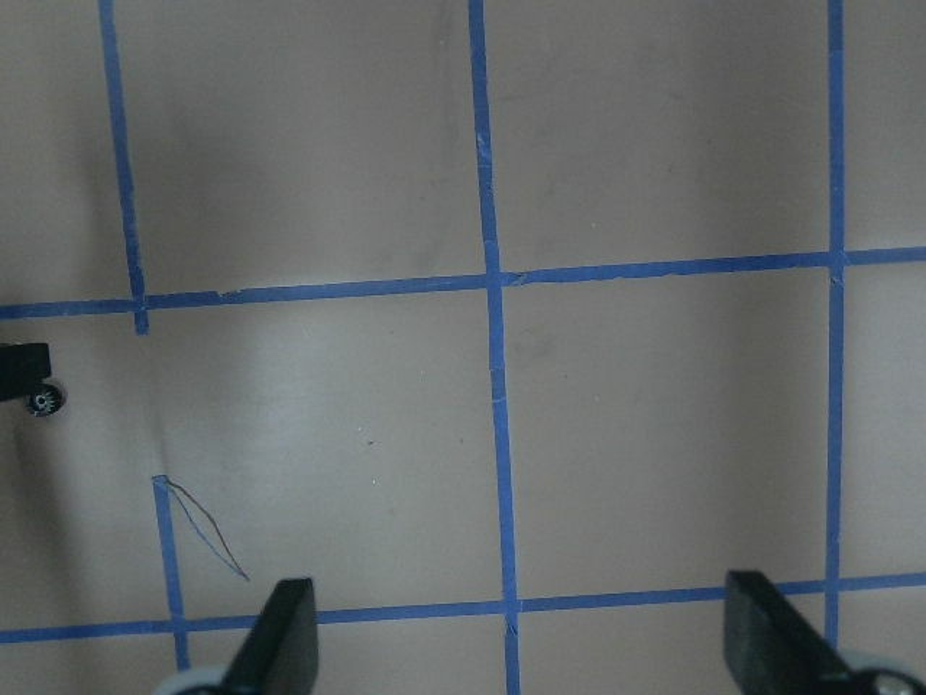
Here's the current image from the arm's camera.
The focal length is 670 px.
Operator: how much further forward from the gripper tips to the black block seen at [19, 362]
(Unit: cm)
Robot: about 19.7 cm
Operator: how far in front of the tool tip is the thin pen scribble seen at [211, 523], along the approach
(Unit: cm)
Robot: about 31.7 cm
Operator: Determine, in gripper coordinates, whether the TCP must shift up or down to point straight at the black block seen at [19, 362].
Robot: up
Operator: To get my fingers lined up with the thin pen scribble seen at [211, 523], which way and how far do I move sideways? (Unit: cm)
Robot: left: 19.7 cm
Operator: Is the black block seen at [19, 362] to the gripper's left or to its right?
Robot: left
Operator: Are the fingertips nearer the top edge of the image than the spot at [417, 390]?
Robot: no
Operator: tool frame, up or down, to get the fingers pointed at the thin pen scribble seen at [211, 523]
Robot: down
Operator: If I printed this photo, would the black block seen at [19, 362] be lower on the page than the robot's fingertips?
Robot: no
